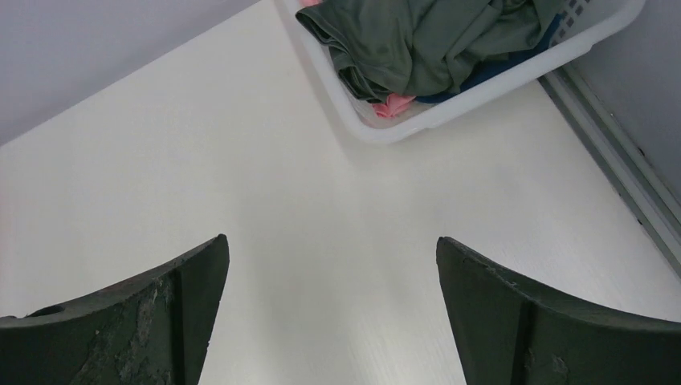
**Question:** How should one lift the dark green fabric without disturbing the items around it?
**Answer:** Pinch a raised fold of the fabric and lift it slowly straight upwards.

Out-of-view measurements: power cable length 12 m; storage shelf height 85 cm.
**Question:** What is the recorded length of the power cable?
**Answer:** The recorded length of the power cable is 12 m.

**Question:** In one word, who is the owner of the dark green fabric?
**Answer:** Unknown

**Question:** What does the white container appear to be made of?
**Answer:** Moulded plastic

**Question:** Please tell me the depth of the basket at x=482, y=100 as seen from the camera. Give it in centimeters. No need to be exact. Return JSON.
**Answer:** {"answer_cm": 29}

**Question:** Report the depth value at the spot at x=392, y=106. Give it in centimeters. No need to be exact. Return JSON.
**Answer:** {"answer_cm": 37}

